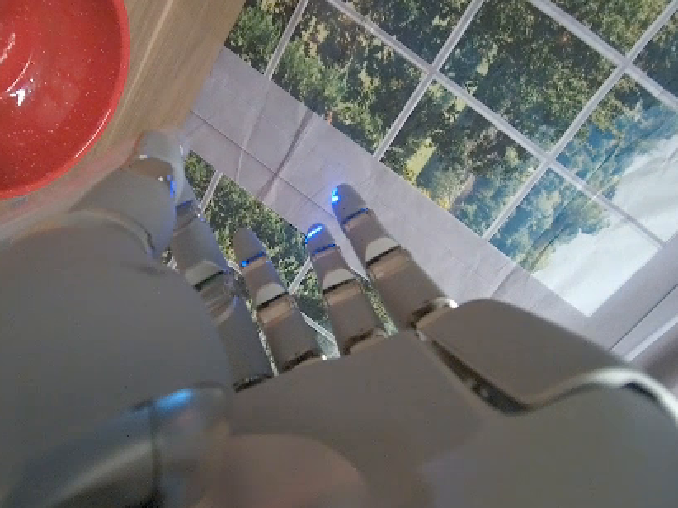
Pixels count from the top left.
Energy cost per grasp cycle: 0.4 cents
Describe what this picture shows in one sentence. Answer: A grey robotic hand with blue lights on its fingertips reaches over a surface printed with a window-and-trees scene, next to a shiny red dish on a wooden surface.
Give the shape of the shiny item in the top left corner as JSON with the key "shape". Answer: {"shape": "round"}
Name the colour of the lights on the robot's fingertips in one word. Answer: Blue
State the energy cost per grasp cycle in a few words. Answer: 0.4 cents
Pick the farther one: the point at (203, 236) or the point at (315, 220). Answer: The point at (315, 220) sits farther back.
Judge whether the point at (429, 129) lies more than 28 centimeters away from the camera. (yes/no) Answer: Yes.
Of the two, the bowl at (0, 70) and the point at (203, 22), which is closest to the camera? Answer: The bowl at (0, 70), I think.
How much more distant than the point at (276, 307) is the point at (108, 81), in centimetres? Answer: About 15.4 centimeters.
